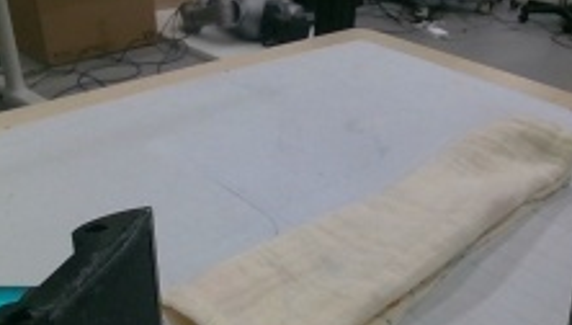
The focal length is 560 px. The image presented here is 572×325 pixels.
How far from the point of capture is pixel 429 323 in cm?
25.6

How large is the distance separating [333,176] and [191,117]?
0.133 metres

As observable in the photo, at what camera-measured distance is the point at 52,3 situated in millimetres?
2194

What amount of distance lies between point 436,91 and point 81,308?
492 mm

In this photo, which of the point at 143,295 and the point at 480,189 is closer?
the point at 143,295

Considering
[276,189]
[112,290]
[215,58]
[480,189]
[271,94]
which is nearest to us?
[112,290]

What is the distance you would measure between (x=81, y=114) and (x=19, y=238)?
6.17 inches

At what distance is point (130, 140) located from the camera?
1.327 ft

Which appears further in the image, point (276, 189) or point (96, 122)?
point (96, 122)

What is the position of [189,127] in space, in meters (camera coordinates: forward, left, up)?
(0.427, 0.072, 0.025)

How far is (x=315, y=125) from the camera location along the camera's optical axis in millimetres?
442

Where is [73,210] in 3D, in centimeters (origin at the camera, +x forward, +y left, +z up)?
(32.4, 12.2, -2.8)

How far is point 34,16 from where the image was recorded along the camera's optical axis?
2205 mm

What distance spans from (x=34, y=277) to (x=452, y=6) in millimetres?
3548

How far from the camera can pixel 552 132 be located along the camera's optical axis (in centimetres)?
37.6

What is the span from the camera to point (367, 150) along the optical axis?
0.409 m

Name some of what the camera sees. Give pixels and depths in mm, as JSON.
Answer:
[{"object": "cloth", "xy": [372, 254], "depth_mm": 267}]

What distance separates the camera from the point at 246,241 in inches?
12.09
